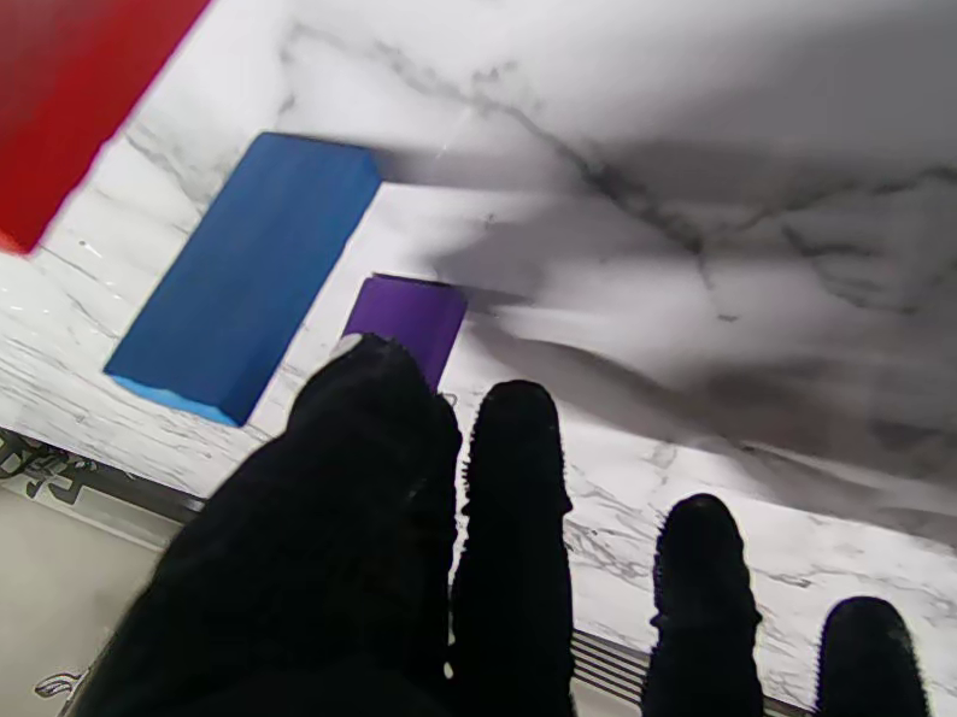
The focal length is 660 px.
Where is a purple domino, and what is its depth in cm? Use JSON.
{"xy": [407, 310], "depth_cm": 11.2}
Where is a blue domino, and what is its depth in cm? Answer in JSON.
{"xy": [215, 325], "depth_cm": 8.6}
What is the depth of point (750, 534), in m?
0.18
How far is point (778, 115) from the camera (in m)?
0.07
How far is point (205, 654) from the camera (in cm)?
6.2
